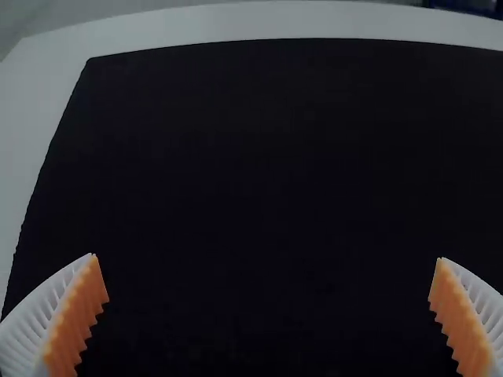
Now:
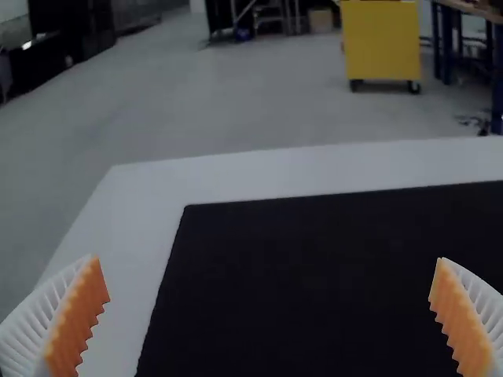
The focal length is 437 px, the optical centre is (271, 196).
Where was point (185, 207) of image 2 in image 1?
[87, 61]
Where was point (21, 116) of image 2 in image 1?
out of view
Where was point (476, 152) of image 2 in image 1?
[413, 18]
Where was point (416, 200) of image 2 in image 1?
[347, 50]
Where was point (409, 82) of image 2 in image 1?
out of view
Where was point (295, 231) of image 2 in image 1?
[207, 74]
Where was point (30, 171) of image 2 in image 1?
out of view
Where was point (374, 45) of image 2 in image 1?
out of view
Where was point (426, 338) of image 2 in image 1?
[373, 191]
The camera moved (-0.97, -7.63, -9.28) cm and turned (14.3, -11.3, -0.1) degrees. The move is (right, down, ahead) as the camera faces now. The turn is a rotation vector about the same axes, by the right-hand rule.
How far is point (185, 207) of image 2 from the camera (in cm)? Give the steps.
Match in image 1: (87, 61)
Lens distortion: too large to triangulate
Depth ~ 80.4 cm
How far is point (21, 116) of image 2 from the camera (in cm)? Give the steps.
Match in image 1: out of view, so can't triangulate
Depth ~ 493.6 cm
